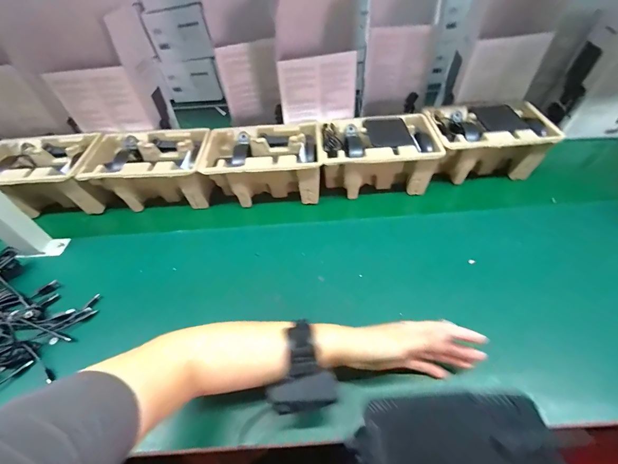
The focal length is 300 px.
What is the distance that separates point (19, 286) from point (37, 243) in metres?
0.079

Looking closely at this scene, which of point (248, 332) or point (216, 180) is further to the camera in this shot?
point (216, 180)

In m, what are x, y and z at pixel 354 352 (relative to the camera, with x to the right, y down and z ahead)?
(0.050, 0.133, 0.328)

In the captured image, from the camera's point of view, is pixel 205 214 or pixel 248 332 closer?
pixel 248 332

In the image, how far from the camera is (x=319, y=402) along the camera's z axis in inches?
12.17

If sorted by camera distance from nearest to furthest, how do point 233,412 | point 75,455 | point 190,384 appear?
point 75,455 → point 190,384 → point 233,412

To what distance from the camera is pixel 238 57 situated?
597 millimetres

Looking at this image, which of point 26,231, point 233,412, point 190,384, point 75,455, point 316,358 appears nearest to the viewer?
point 75,455

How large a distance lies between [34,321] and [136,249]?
171 mm

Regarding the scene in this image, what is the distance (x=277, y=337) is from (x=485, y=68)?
0.636 metres

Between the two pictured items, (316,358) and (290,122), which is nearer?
(316,358)

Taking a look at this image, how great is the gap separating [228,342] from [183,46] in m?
0.795

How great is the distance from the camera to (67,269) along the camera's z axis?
0.523 metres

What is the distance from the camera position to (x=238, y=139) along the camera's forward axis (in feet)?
1.985

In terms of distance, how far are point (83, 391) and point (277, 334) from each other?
17.9 cm

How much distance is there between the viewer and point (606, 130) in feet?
2.265

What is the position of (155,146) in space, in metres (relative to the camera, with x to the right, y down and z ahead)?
(-0.314, -0.174, 0.604)

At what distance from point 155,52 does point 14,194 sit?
48.9 cm

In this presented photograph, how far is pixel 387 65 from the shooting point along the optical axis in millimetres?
679

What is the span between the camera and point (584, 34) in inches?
25.57

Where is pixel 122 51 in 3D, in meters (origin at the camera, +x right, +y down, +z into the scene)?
(-0.332, -0.320, 0.525)

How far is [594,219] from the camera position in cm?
54.9

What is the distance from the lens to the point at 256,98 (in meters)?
0.670
